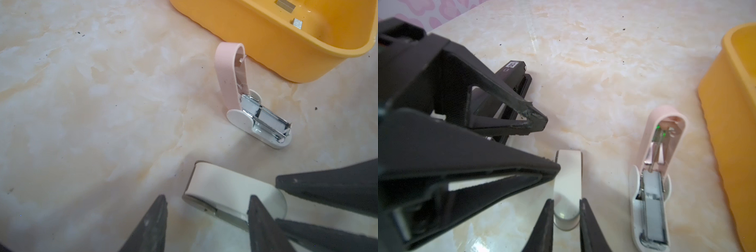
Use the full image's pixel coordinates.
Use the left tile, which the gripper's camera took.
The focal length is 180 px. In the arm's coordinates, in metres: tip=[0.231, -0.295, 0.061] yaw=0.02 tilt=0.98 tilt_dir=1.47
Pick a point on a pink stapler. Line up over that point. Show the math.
Pink stapler: pixel (246, 103)
Where the gripper would land: (192, 208)
Offset right in the image ≈ 0.045 m
Offset up in the image ≈ 0.079 m
Image right, in the arm's axes = (cos(yaw), sin(yaw)) = (cos(0.02), sin(0.02)) = (1.000, 0.020)
Image up, in the arm's axes = (-sin(yaw), cos(yaw)) = (-0.020, 1.000)
Move = offset right × image right + offset up × image up = 0.045 × (1.000, 0.020) + 0.079 × (-0.020, 1.000) = (0.043, 0.080) m
Target = tip + move = (0.231, -0.295) + (0.043, 0.080) = (0.274, -0.215) m
Distance to move = √(0.043² + 0.080²) = 0.091 m
Lined up before the move (within 0.02 m)? 0.091 ≥ 0.02, so no
